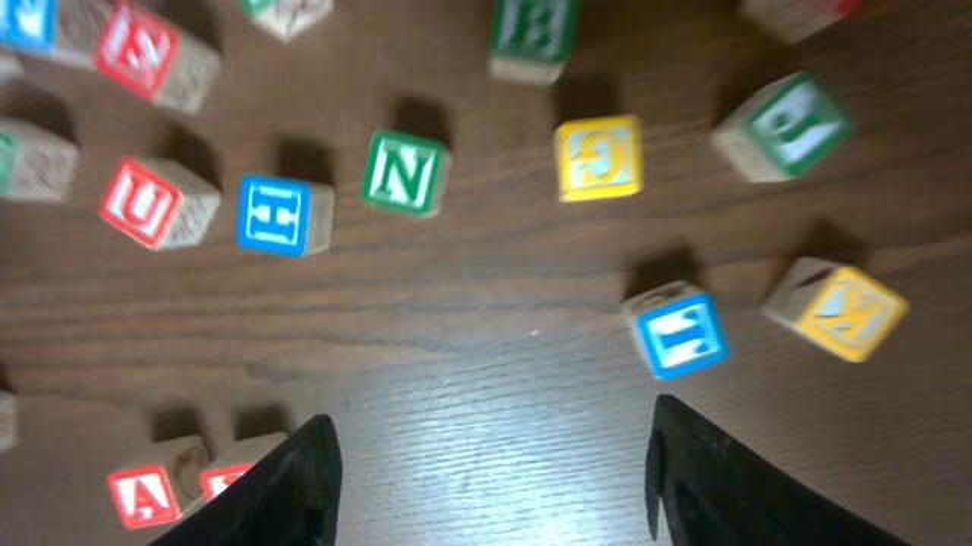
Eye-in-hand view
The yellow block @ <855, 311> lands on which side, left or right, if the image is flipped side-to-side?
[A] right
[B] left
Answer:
B
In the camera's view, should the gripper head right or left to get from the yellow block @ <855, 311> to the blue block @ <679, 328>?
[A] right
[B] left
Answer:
B
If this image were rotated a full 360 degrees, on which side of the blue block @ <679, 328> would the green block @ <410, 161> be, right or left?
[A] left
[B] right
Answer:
A
